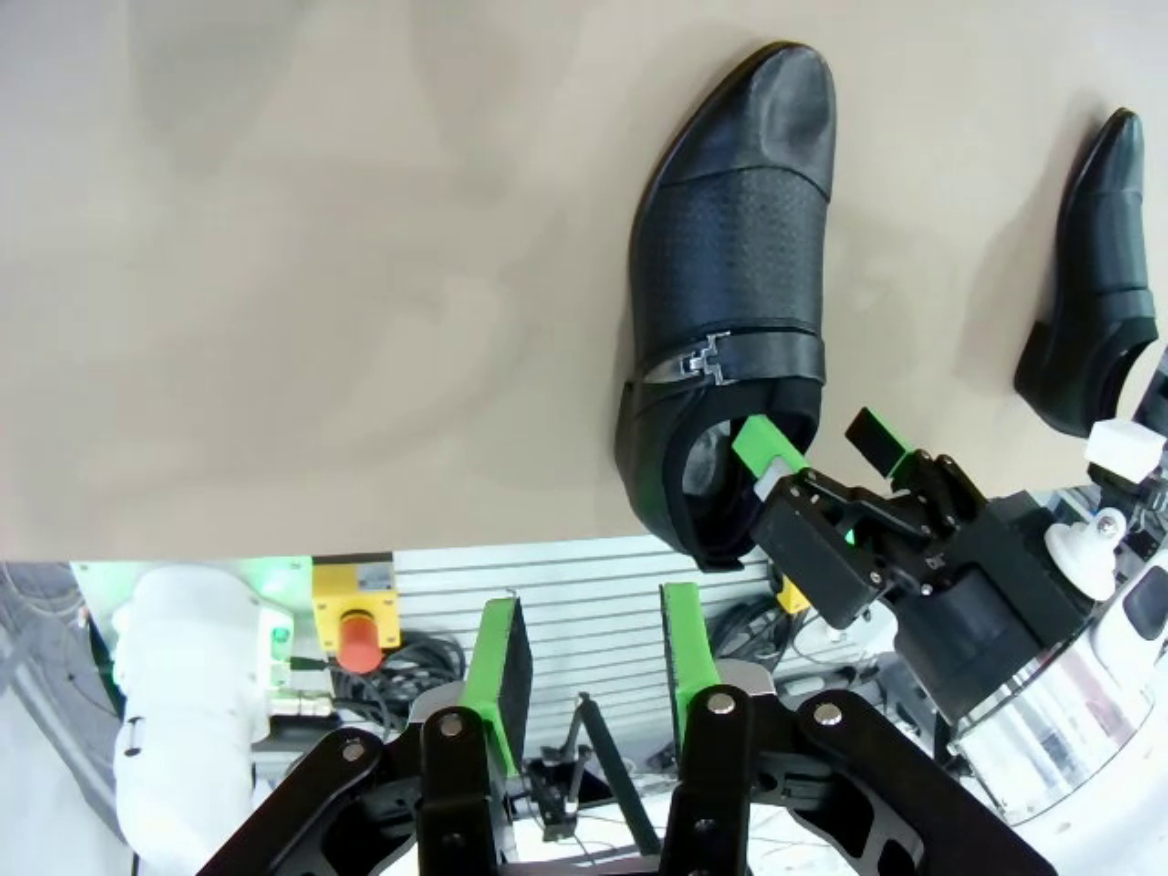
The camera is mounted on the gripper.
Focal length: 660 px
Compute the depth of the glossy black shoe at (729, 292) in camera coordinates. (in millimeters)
Approximately 297mm.
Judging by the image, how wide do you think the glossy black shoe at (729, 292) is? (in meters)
Approximately 0.098m.
